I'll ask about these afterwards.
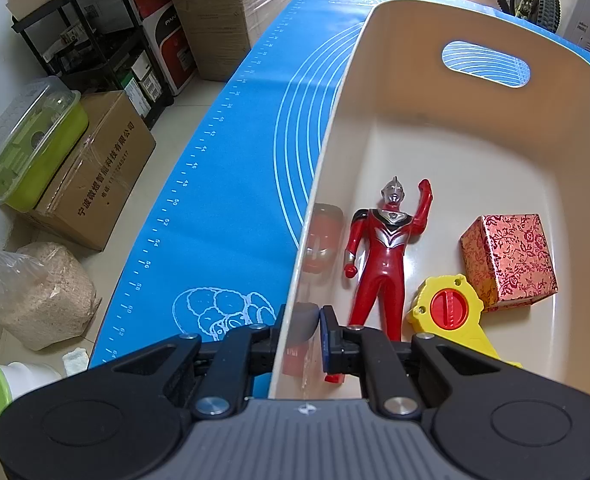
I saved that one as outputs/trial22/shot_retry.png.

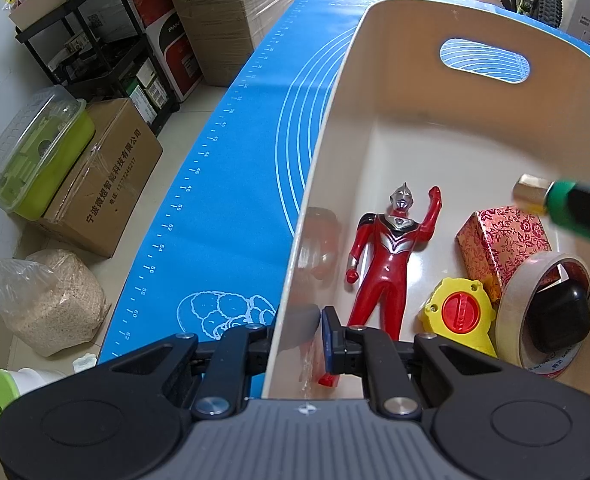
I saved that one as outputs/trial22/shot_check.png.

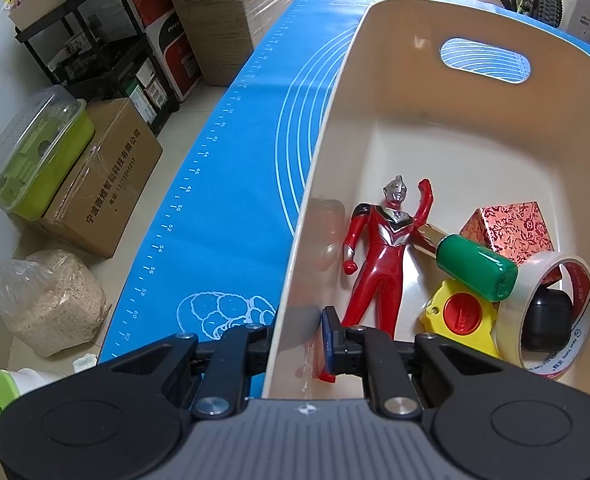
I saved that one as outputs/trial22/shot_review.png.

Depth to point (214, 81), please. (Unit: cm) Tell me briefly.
It's 103.3 centimetres away.

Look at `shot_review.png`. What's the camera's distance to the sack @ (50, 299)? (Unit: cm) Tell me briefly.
Looks like 59.3 centimetres.

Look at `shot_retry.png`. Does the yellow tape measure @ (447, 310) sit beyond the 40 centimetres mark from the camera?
no

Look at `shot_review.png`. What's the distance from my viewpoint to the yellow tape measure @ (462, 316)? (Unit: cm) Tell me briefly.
That's 16.7 centimetres.

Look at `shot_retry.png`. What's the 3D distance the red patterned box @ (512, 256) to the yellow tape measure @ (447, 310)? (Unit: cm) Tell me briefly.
About 5.6 centimetres.

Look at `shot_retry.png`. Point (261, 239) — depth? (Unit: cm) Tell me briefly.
23.6 centimetres from the camera.

